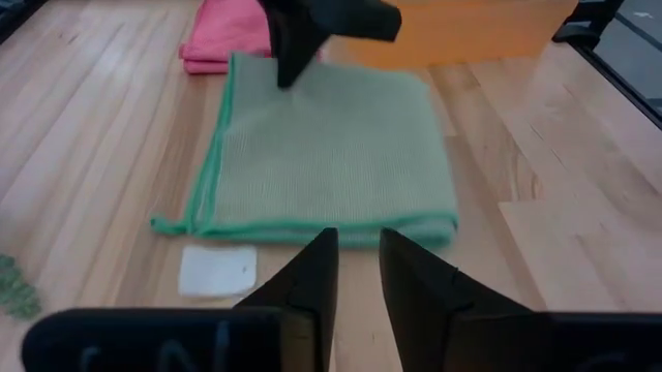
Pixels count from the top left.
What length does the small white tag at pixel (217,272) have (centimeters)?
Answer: around 5 centimeters
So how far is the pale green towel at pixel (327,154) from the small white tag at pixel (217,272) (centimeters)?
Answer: around 12 centimeters
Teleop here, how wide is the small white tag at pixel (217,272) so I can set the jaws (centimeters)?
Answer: around 3 centimeters
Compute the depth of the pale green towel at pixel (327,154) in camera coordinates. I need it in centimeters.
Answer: around 27 centimeters
